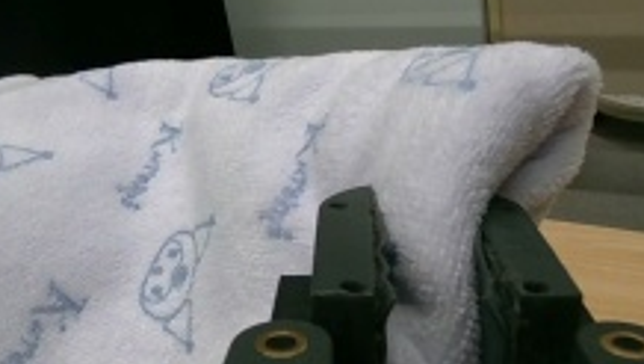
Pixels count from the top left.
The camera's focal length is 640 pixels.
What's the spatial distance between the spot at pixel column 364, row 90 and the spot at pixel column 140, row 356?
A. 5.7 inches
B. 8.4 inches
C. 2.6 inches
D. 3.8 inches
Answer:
C
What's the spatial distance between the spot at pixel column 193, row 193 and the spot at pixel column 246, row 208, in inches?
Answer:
0.8 inches
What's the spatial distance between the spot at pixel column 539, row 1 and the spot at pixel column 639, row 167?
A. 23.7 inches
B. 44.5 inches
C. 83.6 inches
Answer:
A
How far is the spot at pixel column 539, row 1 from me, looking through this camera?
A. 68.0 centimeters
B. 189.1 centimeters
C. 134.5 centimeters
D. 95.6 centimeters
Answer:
C
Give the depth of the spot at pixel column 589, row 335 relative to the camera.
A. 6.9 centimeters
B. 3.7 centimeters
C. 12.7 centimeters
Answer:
A
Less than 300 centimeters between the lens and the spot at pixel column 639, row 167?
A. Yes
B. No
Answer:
A
